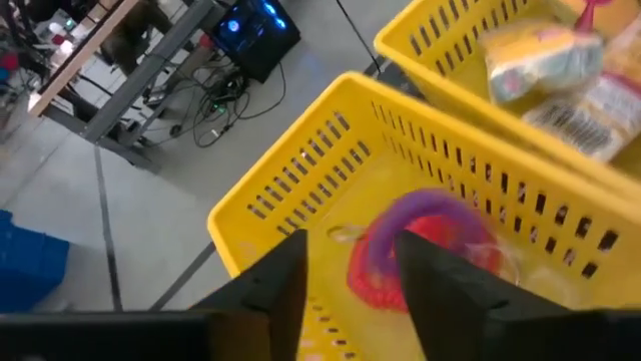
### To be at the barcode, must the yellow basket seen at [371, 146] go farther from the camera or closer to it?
closer

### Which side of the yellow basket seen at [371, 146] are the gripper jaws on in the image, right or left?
left

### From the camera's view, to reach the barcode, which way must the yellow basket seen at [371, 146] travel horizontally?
right

